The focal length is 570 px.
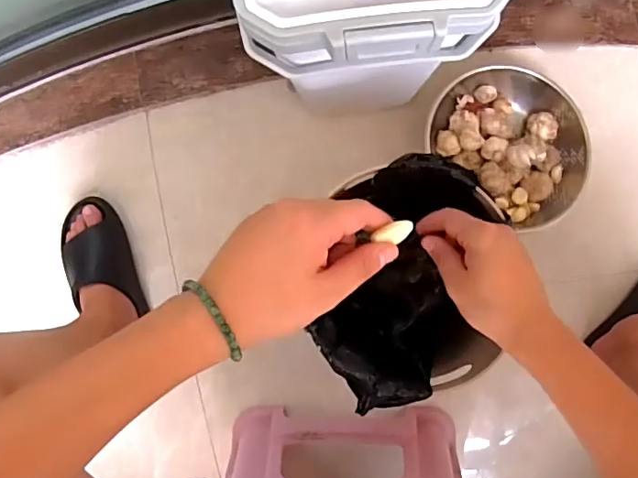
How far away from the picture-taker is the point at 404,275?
821 mm

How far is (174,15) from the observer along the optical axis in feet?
2.662

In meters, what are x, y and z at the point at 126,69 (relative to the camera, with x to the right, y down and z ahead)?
(-0.294, -0.277, 0.823)

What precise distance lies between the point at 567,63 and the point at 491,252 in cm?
54.0

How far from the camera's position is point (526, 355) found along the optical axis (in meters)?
0.380

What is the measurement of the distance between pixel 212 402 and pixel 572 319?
1.825ft

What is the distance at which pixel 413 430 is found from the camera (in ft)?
2.415

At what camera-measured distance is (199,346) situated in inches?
12.45

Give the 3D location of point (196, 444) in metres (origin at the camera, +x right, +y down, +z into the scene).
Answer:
(-0.195, 0.319, 0.829)

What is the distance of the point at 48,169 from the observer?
849 mm

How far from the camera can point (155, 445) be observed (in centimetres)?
84.1

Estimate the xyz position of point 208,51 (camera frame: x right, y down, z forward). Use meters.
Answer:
(-0.163, -0.293, 0.822)

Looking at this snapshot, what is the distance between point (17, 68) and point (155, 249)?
38.7 cm

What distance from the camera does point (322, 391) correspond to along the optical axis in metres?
0.830

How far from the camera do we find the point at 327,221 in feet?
1.121
